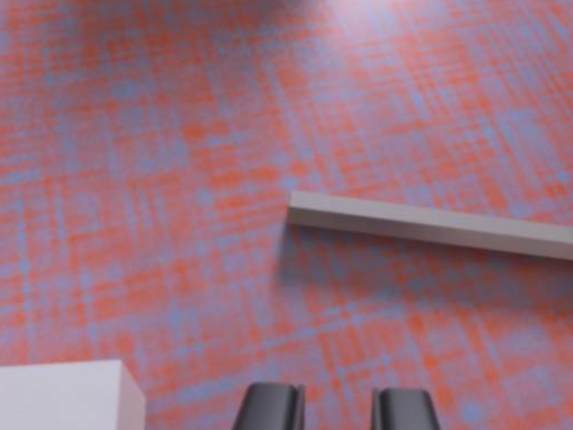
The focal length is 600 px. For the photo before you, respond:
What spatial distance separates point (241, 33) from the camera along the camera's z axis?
16.2cm

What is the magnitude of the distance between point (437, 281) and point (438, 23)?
0.08m

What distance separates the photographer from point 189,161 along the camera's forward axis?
140 mm

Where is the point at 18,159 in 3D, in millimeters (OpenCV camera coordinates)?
(-59, -12, 138)

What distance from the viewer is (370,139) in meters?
0.15

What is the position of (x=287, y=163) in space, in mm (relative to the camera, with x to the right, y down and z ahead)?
(0, -12, 141)

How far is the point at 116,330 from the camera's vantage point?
11.9 centimetres

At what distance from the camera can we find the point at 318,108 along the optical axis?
15.0 centimetres

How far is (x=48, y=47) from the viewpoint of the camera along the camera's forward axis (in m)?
0.15

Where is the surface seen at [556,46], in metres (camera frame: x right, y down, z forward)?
(0.076, -0.048, 0.166)

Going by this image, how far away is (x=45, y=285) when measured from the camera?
123 mm

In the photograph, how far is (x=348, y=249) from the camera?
0.426ft

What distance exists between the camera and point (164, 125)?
145 millimetres
